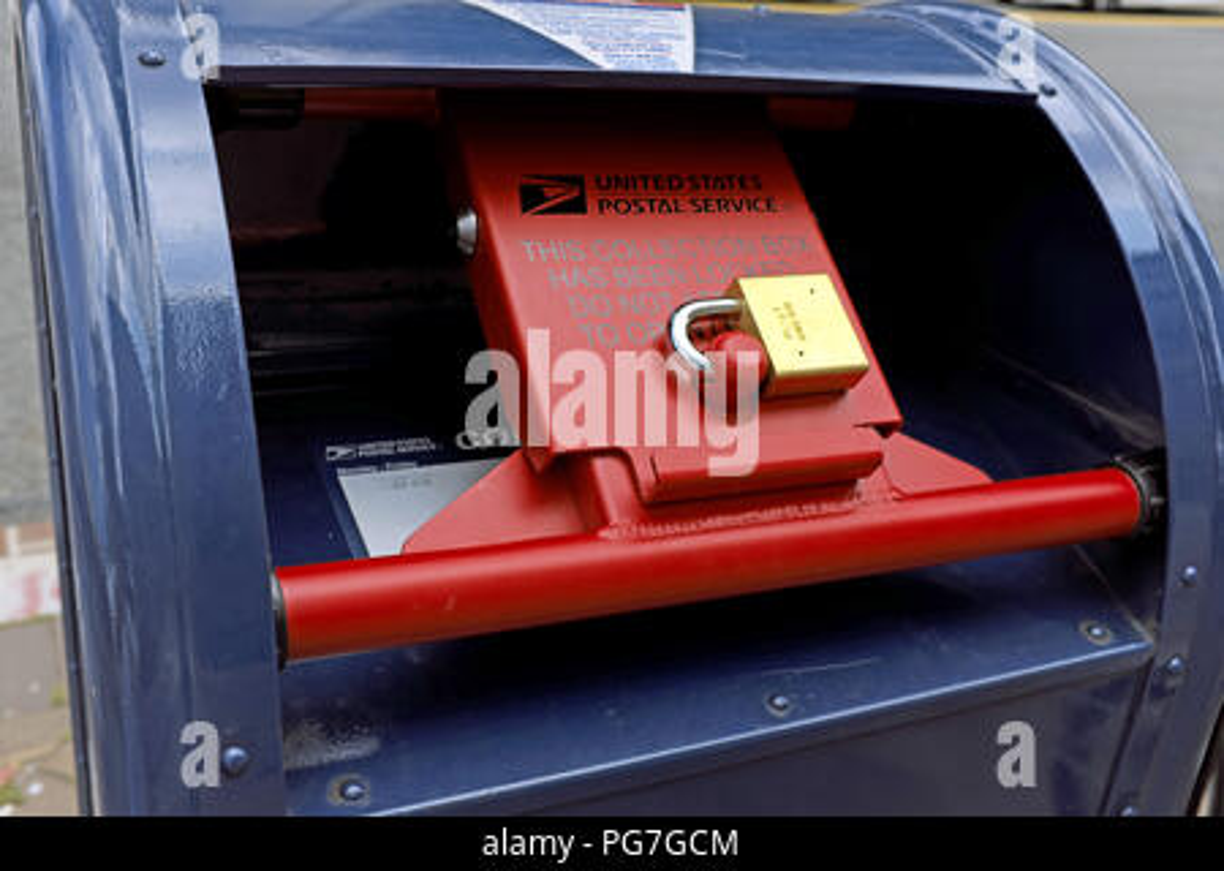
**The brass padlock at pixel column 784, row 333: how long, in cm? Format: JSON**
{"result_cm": 8.2}

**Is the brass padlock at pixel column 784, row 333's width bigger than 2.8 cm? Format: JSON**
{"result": true}

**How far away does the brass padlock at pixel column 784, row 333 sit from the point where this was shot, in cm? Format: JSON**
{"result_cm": 78.1}

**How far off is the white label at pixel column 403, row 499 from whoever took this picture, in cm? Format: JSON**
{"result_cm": 84.7}

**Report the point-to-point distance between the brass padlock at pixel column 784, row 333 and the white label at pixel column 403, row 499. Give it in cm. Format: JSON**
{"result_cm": 19.6}

